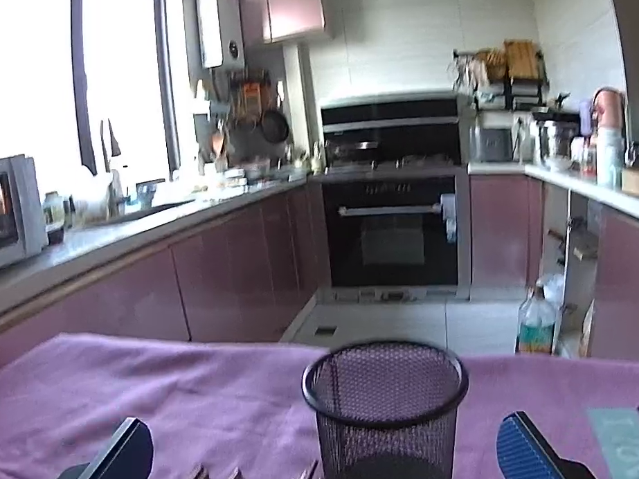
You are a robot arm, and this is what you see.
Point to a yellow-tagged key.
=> yellow-tagged key not found
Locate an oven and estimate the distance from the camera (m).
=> (392, 232), 2.4 m
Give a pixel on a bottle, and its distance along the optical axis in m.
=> (536, 324), 1.6 m
